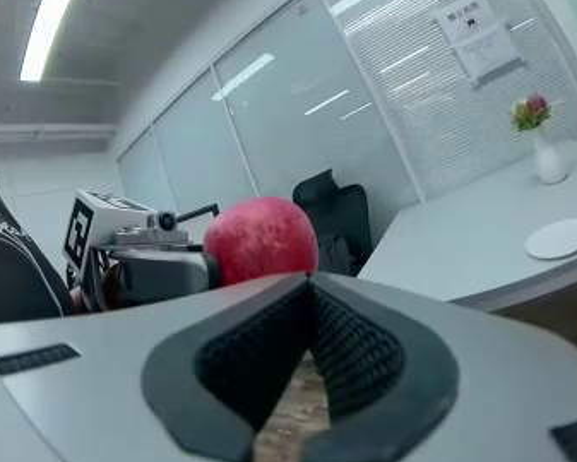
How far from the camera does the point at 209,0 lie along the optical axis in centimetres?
176.3

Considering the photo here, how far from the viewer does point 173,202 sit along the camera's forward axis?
2773mm

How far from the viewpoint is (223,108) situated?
6.588 ft

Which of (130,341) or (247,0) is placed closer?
(130,341)

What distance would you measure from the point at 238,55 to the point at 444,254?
6.640ft

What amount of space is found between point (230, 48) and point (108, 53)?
89.78 inches

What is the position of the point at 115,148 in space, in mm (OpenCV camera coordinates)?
(-2552, -1049, 3322)

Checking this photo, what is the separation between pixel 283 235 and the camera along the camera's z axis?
0.17m

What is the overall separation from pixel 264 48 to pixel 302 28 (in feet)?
1.15

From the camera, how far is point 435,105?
119.6 centimetres

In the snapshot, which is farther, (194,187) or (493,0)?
(194,187)

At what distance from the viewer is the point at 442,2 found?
93.0 centimetres

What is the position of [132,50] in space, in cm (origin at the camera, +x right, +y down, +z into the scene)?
(-214.1, -217.7, 258.6)

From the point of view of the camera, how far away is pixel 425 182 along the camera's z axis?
1.39 metres

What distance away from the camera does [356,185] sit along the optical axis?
1.49 m

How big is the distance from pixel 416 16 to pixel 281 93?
3.498 ft

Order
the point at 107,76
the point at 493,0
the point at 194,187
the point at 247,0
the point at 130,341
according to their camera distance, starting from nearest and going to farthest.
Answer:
the point at 130,341 → the point at 493,0 → the point at 247,0 → the point at 194,187 → the point at 107,76

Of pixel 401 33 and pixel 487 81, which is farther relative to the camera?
pixel 401 33

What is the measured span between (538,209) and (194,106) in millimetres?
2569

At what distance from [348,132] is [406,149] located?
1.277 feet

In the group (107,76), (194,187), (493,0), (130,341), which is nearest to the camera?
(130,341)

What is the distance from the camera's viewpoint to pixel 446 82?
44.03 inches

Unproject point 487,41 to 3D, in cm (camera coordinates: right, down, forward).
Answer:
(109.5, -96.2, 90.4)
